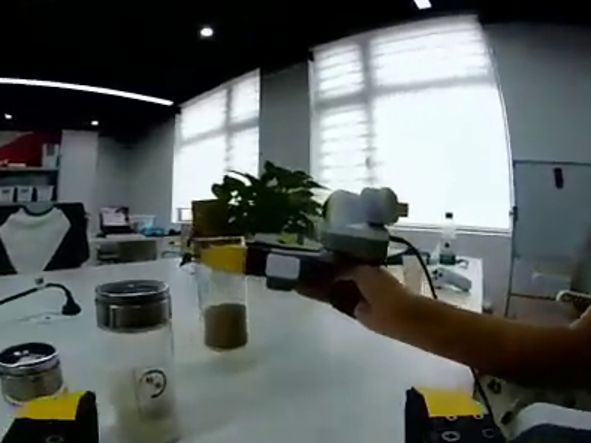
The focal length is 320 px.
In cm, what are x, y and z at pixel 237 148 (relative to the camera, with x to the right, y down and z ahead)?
(-64.3, -83.0, 346.2)

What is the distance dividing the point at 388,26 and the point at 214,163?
250.2cm

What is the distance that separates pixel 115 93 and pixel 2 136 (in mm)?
2335

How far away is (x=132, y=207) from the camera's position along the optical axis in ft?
16.034

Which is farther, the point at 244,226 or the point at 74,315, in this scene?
the point at 244,226

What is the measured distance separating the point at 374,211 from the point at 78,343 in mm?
409

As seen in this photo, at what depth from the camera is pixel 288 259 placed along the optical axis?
28.4 centimetres

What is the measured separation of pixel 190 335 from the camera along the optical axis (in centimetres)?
41.8

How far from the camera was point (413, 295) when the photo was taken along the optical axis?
27.8cm

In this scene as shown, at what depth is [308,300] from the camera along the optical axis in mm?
668

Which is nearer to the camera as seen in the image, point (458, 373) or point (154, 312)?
point (154, 312)

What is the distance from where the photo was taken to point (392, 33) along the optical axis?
234.9 cm

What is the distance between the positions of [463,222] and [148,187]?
4.364m

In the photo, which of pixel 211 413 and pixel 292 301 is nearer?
pixel 211 413

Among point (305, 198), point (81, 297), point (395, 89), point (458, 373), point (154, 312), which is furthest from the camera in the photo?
point (395, 89)

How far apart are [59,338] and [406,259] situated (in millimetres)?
810

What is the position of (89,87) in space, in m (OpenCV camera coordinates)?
(-2.314, -1.655, 2.853)

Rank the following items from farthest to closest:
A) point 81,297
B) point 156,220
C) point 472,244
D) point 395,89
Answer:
point 156,220 → point 395,89 → point 472,244 → point 81,297

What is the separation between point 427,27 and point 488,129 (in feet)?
3.361

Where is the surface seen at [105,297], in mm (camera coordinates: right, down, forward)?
(-121, 47, 171)

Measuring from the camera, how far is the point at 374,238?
0.298 metres

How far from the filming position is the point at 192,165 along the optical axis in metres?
3.968

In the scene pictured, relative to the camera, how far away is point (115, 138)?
4.722 m
